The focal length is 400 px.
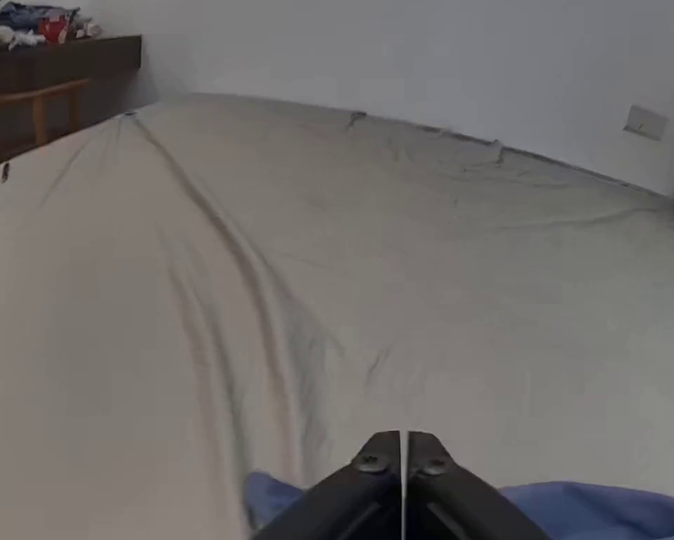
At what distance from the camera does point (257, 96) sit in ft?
4.634

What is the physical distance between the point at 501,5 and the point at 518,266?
1.037 meters

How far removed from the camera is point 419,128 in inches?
50.44

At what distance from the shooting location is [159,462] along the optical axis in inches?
10.40

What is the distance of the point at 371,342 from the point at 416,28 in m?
1.191

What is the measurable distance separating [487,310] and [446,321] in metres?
0.064

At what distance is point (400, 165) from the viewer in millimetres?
890

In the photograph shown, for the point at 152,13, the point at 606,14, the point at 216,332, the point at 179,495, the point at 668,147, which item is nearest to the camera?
the point at 179,495

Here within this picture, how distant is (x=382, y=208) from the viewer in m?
0.670

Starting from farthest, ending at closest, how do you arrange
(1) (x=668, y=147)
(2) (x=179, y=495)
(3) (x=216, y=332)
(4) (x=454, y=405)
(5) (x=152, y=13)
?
(5) (x=152, y=13) > (1) (x=668, y=147) > (3) (x=216, y=332) > (4) (x=454, y=405) > (2) (x=179, y=495)

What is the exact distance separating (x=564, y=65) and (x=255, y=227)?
1.203m

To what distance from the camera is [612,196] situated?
3.231 ft

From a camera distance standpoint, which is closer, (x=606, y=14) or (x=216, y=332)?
(x=216, y=332)

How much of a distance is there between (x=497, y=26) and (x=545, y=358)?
1.187 meters

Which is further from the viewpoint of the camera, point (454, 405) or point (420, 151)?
point (420, 151)

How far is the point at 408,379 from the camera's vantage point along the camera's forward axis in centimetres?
35.4

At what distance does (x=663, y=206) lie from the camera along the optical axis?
3.344 feet

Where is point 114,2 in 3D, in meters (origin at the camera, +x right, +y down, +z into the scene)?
(-1.005, -1.107, 1.313)

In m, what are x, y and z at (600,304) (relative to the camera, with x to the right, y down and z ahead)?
(0.373, 0.052, 0.486)

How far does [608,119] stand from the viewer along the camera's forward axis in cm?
113.3

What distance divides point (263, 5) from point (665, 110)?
60.08 inches

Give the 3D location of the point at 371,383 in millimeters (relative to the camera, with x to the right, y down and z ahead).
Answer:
(29, 101, 347)

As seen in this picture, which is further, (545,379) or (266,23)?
(266,23)
